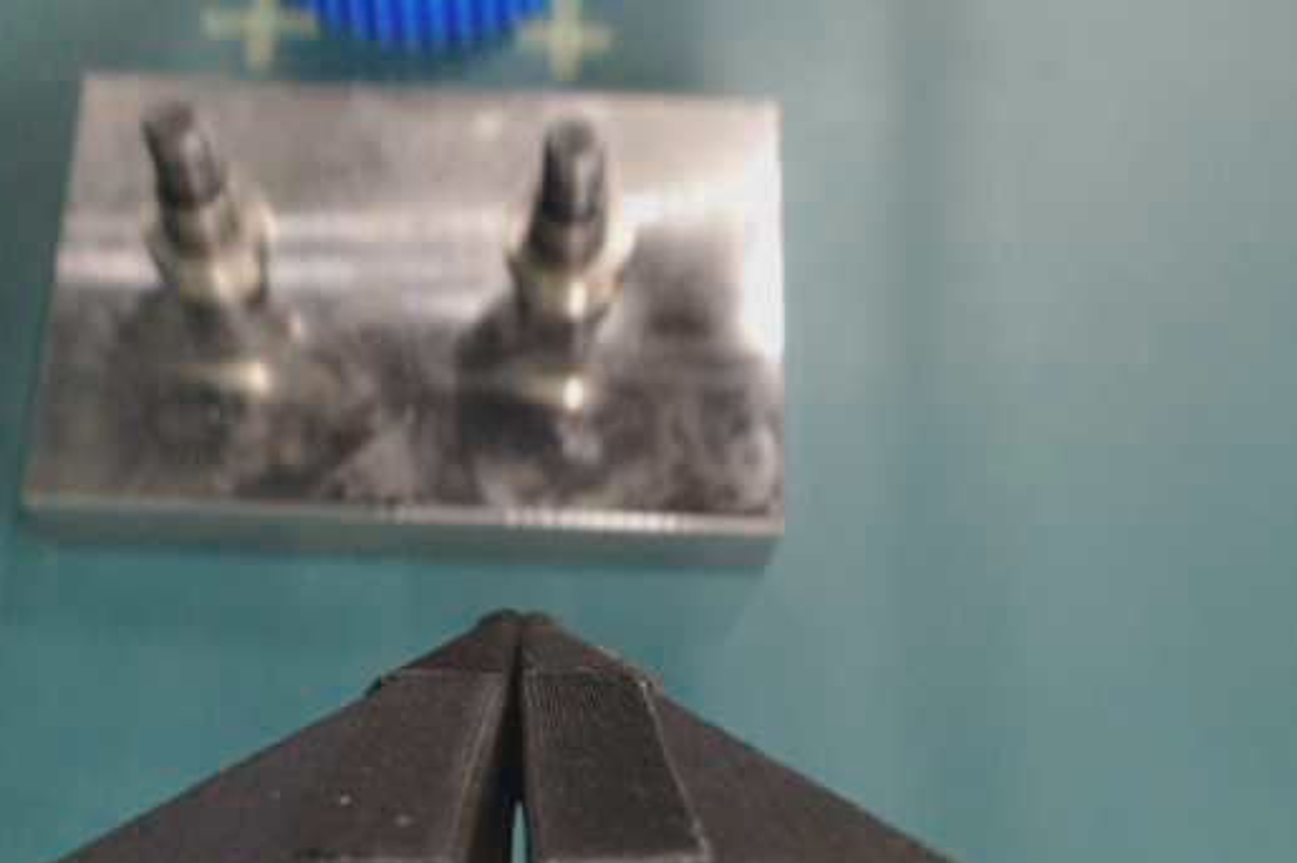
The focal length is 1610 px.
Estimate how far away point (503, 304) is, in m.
0.324
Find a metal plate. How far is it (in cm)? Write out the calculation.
Pixel: (407, 435)
Edges: (53, 304), (779, 332)
Apparent size = √((779 − 53)² + (332 − 304)²) = 727 px
Real size ≈ 14.6 cm
Distance from the camera = focal length × real size / apparent size = 1610 × 14.6 / 727 = 32.3 cm
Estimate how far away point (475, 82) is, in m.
0.367
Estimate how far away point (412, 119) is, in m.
0.339
